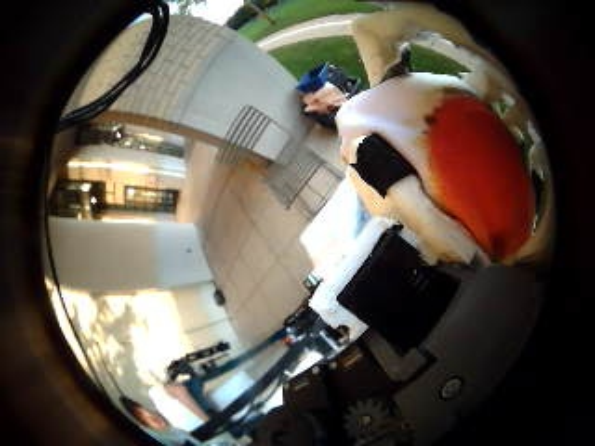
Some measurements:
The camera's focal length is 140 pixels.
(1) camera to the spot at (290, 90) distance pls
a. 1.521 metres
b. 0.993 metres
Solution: b
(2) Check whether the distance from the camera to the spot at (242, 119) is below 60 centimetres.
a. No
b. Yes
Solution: a
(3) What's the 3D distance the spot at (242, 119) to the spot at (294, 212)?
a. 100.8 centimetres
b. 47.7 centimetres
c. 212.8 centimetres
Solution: a
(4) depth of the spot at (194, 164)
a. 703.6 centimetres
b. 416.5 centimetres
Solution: b
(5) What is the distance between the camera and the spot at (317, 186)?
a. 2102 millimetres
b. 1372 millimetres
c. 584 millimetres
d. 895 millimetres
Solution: b
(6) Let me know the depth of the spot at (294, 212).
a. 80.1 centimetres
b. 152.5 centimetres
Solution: b
